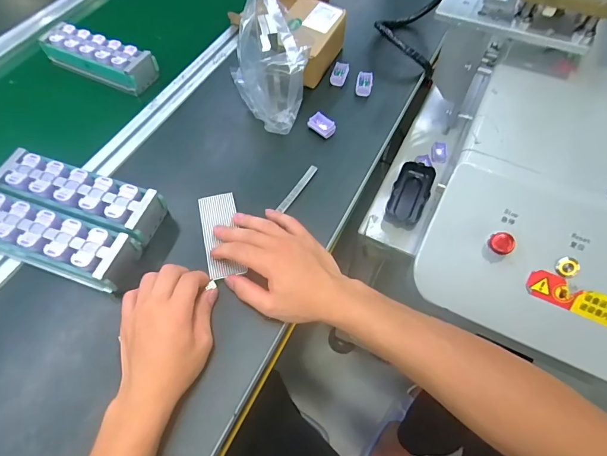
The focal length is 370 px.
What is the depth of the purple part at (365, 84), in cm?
55.8
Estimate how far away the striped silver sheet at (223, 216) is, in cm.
42.9
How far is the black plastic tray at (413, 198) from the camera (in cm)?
57.2
